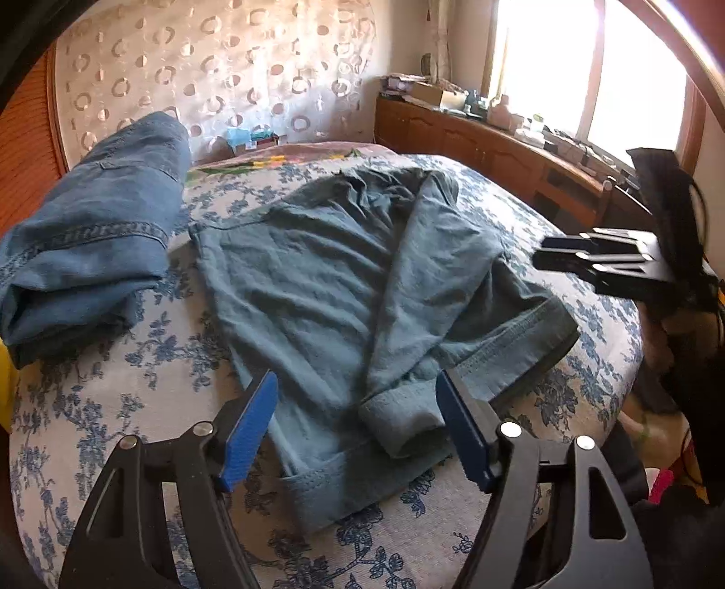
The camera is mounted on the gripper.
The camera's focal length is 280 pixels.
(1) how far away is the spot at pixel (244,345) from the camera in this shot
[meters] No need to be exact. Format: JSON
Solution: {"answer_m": 0.15}
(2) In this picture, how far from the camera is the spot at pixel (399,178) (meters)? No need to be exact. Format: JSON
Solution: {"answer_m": 0.29}
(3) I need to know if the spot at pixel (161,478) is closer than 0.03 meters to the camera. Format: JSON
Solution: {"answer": false}
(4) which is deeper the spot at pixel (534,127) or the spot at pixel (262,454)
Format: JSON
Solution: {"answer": "spot at pixel (534,127)"}
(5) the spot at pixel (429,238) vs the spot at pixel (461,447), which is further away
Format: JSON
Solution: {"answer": "spot at pixel (429,238)"}
